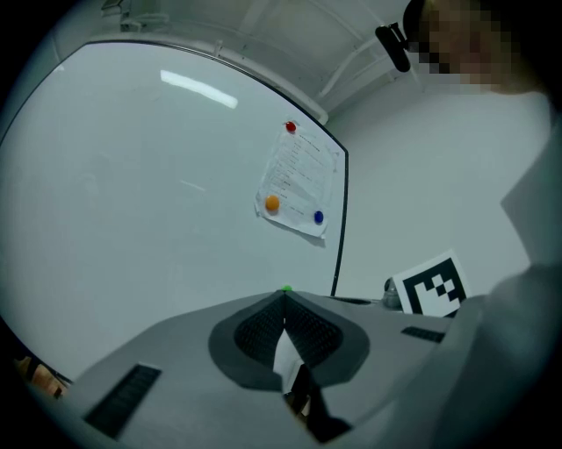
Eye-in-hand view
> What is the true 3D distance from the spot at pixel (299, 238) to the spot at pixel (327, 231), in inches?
3.9
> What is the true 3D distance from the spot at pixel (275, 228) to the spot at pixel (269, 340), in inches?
7.6
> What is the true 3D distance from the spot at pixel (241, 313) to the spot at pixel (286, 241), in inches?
8.0
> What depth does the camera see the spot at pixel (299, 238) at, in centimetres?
28.8
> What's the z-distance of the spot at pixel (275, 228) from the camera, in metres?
0.257
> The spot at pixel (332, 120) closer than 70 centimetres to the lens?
nope
